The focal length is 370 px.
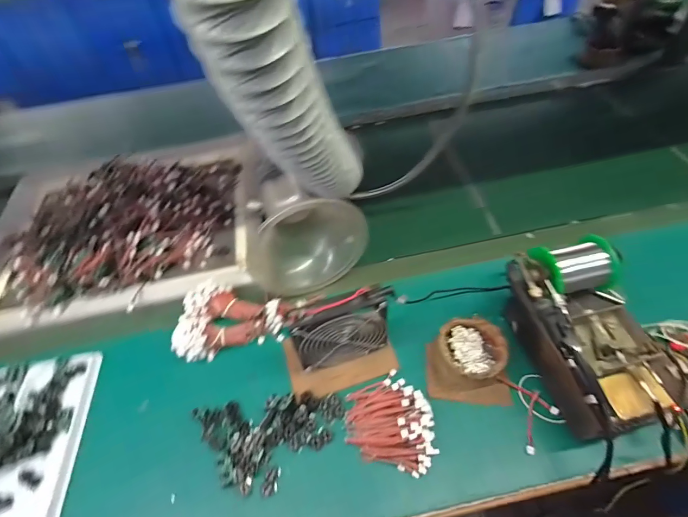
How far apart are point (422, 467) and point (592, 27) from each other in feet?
4.228

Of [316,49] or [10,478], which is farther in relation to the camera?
[316,49]

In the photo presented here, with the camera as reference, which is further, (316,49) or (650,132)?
(316,49)

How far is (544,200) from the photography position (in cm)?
70.3

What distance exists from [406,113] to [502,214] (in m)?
0.326

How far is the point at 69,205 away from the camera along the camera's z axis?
67.2 centimetres

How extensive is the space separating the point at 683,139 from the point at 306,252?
50.85 inches

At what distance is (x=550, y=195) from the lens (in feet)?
2.257

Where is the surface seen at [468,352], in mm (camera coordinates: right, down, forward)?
(167, 126, 497)

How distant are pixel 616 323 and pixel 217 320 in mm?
518

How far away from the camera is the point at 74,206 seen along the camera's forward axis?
67.7cm

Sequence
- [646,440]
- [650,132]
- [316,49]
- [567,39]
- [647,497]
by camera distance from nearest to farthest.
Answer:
[646,440], [647,497], [650,132], [567,39], [316,49]

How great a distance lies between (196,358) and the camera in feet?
1.695

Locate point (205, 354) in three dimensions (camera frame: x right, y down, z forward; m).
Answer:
(-0.196, 0.135, 0.523)

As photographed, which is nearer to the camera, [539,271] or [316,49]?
[539,271]

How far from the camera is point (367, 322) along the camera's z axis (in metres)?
0.473

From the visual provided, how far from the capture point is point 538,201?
715 millimetres

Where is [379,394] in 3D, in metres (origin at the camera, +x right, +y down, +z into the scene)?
(0.045, 0.173, 0.470)

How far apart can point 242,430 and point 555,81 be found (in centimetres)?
111.1

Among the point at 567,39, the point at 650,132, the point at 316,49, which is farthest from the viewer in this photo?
the point at 316,49

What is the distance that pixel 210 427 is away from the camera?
46.1cm

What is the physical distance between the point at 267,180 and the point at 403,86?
0.505 meters

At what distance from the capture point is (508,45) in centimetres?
121.6
